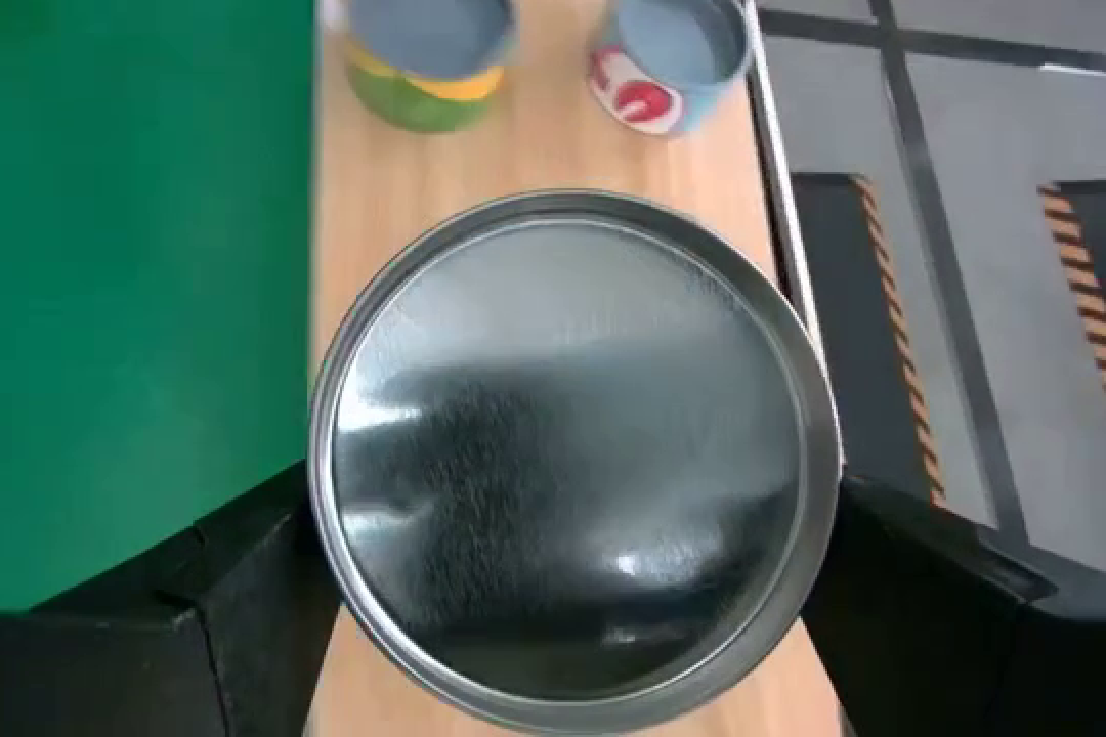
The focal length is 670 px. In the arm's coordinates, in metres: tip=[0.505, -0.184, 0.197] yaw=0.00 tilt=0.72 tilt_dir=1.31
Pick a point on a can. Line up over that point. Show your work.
Can: at (572, 451)
Going straight down, the gripper lands at: (575, 478)
Error right in the image ≈ -0.009 m
Error up in the image ≈ -0.001 m
Image right, in the arm's axes = (cos(yaw), sin(yaw)) = (cos(0.00), sin(0.00)) = (1.000, 0.000)
Image up, in the arm's axes = (-sin(yaw), cos(yaw)) = (0.000, 1.000)
Move = error right · image right + error up · image up = -0.009 · (1.000, 0.000) + (-0.001) · (0.000, 1.000) = (-0.009, -0.001) m
Goal = tip + move = (0.505, -0.184) + (-0.009, -0.001) = (0.496, -0.185) m
Length of the move = √((-0.009)² + (-0.001)²) = 0.009 m
Lined up before moving (within 0.02 m)? 0.009 < 0.02, so yes
